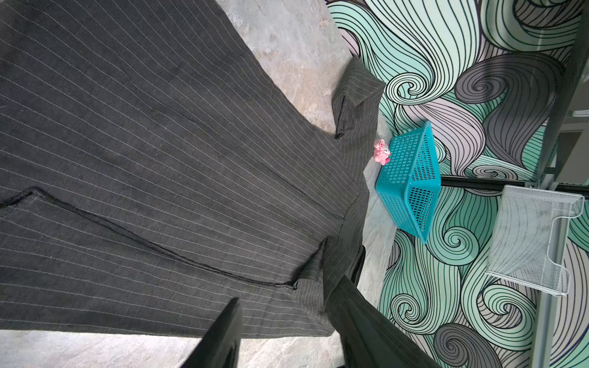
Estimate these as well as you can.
<question>How far into the scene is the point at (x=94, y=337), counting from the camera?
A: 108mm
B: 54mm
C: 216mm
D: 430mm</question>
<answer>C</answer>
<question>How much further away from here is the point at (x=383, y=202) than the point at (x=115, y=240)?
A: 1012mm
B: 494mm
C: 241mm</question>
<answer>B</answer>
<question>how far between the point at (x=52, y=343) and the point at (x=175, y=222)
A: 83mm
B: 143mm</question>
<answer>B</answer>
<question>What distance separates the point at (x=265, y=26) from the camera?
A: 317mm
B: 152mm</question>
<answer>A</answer>
